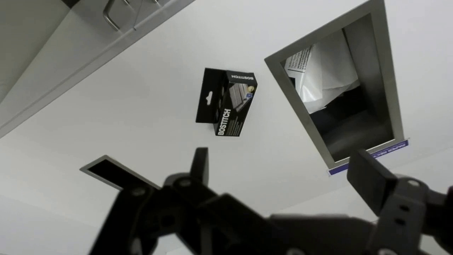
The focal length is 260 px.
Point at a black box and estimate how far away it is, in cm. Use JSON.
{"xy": [228, 86], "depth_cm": 35.3}
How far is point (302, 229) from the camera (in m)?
0.089
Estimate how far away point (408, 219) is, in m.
0.086
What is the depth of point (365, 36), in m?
0.384
